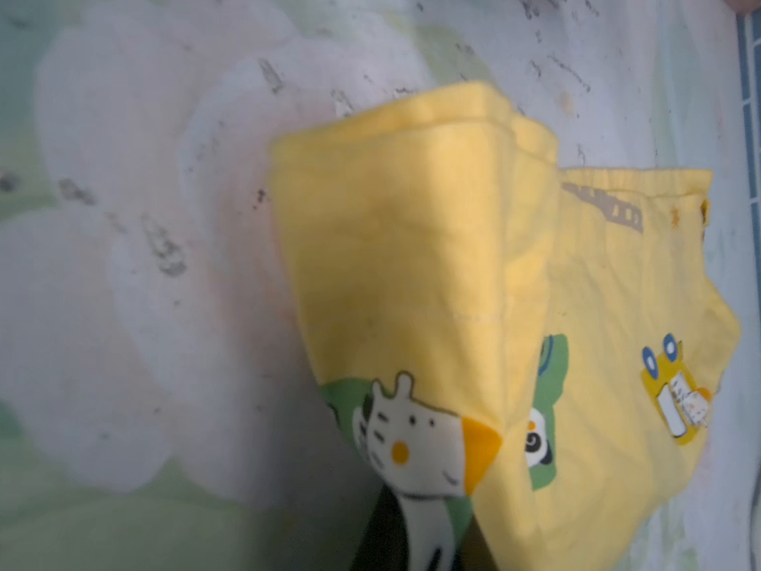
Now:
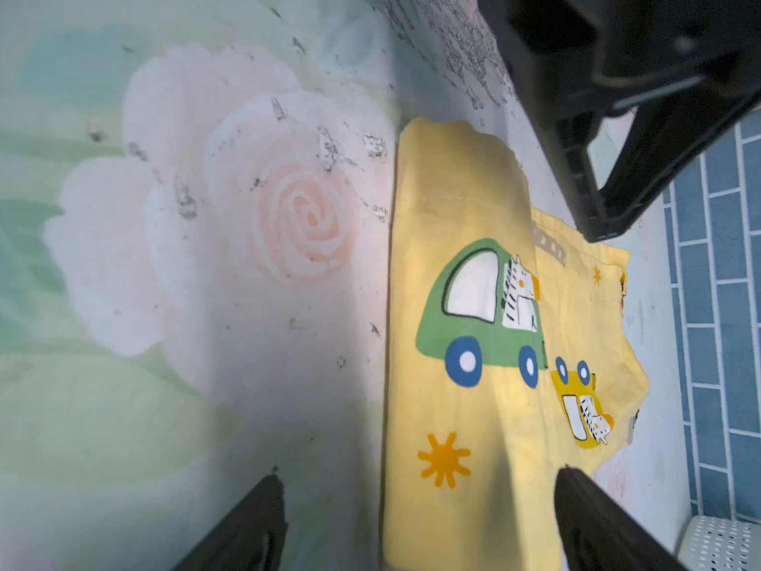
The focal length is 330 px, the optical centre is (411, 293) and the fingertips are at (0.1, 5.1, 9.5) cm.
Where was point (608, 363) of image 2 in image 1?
[692, 317]
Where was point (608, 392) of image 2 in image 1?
[697, 356]
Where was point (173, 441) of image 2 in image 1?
out of view
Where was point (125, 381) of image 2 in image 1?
[138, 519]
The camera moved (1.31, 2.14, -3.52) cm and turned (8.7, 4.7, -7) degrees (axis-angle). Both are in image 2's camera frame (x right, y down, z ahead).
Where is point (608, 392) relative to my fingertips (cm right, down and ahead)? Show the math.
In image 1: (697, 356)
Lens distortion: small
Corrected for the turn = (697, 356) rotated by (-8.7, -4.7, 7) degrees = (652, 437)
Disparity in y = 437 − 392 = 45 px
Pixels from centre = 437 − 293 = 144 px
Depth = (focal length × move down − pixels from centre × move ahead) / disparity = (330 × 2.14 − 144 × (-3.52)) / 45 = (706.2 − (-506.88)) / 45 = 1213.08 / 45 = 27.0 cm
Right of the camera ≈ 16.1 cm
Down from the camera ≈ 7.5 cm
From the fingertips = (right, down, depth) − fingertips = (16.1, 7.5, 27.0) − (0.1, 5.1, 9.5) = (16.0, 2.4, 17.5) cm
Is that point where the fingertips would close? no
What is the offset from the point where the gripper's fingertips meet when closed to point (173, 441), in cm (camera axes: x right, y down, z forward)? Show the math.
In image 1: out of view, so can't triangulate
Depth by eye ≈ 9.4 cm
Right of the camera ≈ -6.8 cm
Down from the camera ≈ 3.9 cm
From the fingertips = (right, down, depth) − fingertips = (-6.8, 3.9, 9.4) − (0.1, 5.1, 9.5) = (-6.9, -1.2, -0.1) cm
Is that point where the fingertips would close? no
